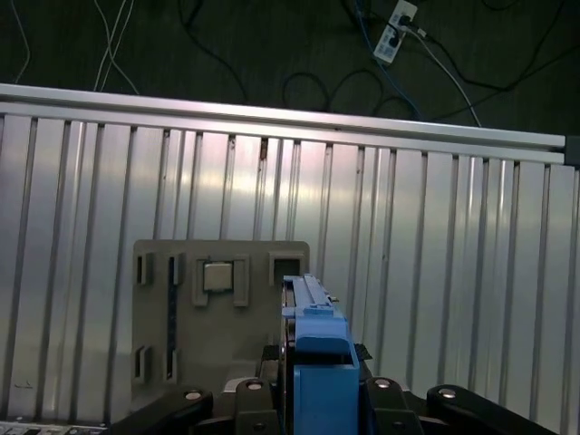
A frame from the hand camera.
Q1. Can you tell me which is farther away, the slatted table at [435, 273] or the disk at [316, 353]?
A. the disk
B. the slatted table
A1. B

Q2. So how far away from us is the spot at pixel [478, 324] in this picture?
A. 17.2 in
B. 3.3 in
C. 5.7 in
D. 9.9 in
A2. A

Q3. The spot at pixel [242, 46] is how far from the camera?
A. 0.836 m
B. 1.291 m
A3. B

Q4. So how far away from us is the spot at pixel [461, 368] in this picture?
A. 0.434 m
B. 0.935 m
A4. A

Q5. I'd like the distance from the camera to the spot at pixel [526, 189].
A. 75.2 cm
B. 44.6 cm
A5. B

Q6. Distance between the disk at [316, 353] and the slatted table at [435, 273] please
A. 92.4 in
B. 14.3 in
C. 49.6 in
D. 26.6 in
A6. B

